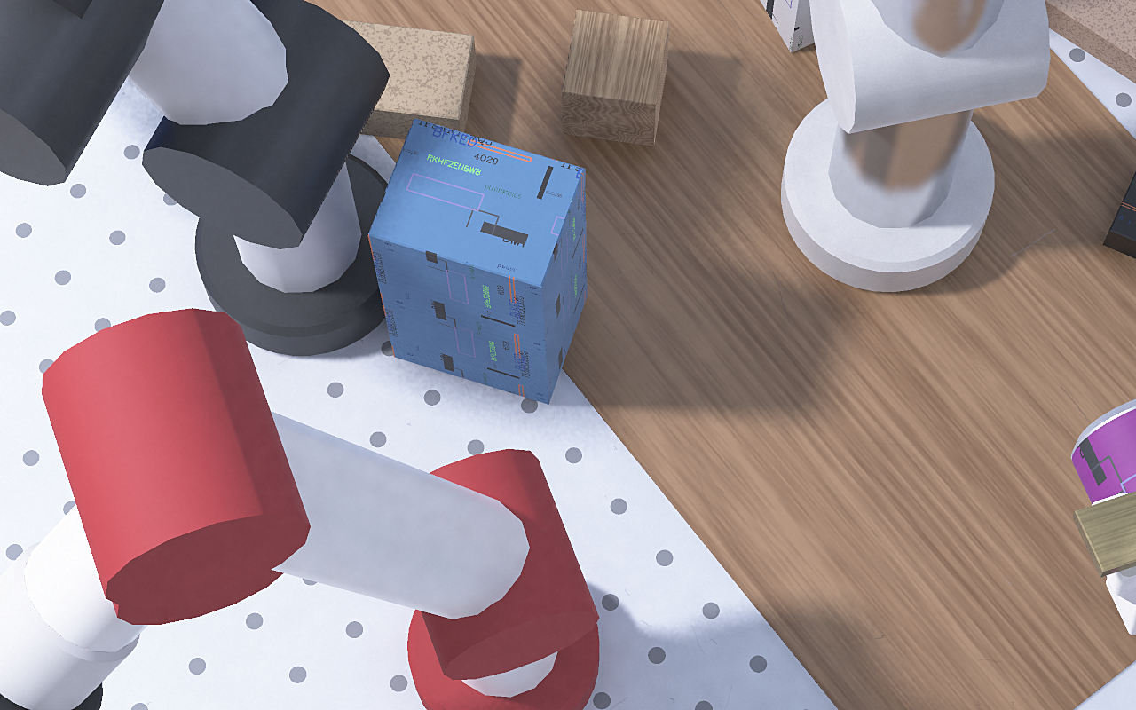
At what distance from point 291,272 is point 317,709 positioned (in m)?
0.22

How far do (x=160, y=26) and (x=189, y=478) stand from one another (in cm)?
33.7

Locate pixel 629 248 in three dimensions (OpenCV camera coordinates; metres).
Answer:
(0.034, -0.058, 1.363)

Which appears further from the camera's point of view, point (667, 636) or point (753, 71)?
point (753, 71)

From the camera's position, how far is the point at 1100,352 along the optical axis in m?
1.34

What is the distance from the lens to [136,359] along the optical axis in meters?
0.85

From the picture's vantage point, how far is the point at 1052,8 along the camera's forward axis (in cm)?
138.9

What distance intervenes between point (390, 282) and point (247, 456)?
1.318ft

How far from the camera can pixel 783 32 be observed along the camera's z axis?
1.40m

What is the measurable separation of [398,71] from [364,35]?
0.03m

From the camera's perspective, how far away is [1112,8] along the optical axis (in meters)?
1.39

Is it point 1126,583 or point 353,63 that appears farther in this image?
point 353,63

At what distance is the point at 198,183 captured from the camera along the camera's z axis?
3.879ft

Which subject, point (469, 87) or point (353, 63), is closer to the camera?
point (353, 63)

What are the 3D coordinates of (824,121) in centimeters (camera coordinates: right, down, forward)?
(13.8, -12.6, 135.1)

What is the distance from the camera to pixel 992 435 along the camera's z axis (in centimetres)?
132.2

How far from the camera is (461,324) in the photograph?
4.140 ft
